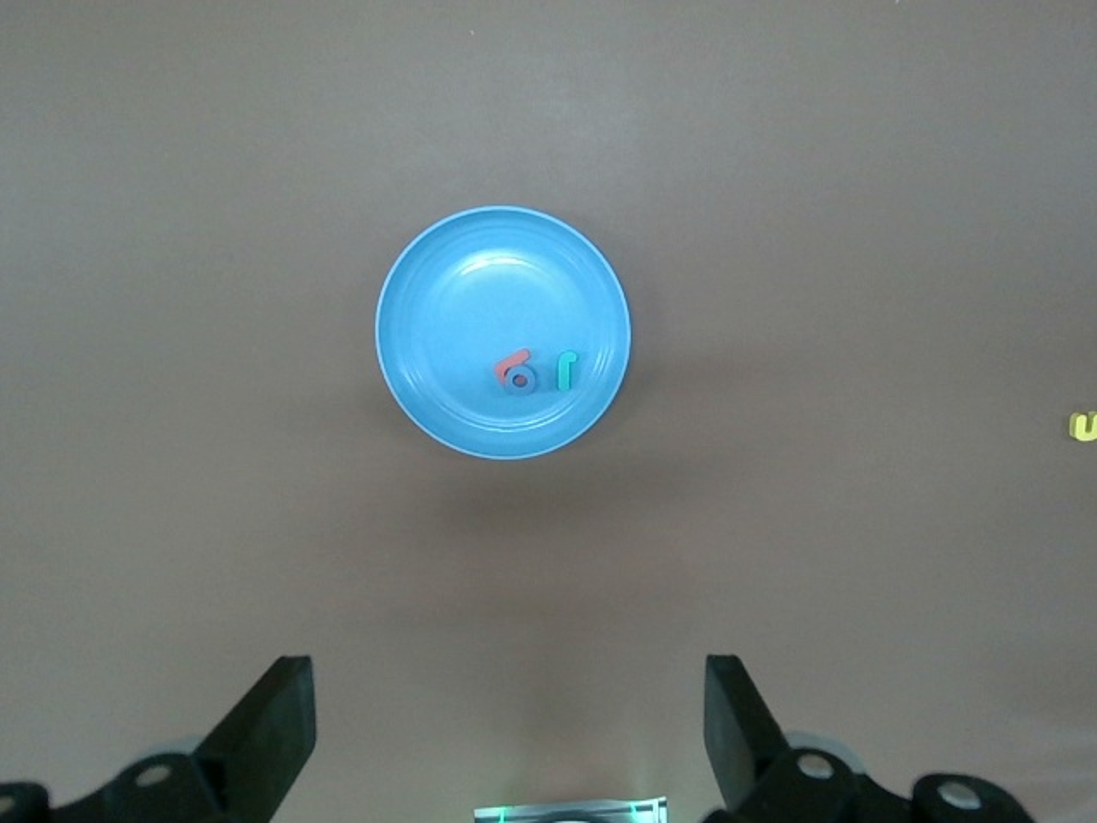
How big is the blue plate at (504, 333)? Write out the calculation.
True span ≈ 19.6 cm
Opposite edges: (376, 332), (629, 332)
Span in pixels = 629 - 376 = 253 px
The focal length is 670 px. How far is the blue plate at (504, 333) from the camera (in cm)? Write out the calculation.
Distance = focal length * true span / span in pixels = 670 * 19.6 / 253 = 51.9 cm
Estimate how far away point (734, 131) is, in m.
0.500
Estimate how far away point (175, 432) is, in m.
0.552
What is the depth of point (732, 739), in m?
0.125
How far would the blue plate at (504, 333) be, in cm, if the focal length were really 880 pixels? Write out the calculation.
Distance = focal length * true span / span in pixels = 880 * 19.6 / 253 = 68.2 cm
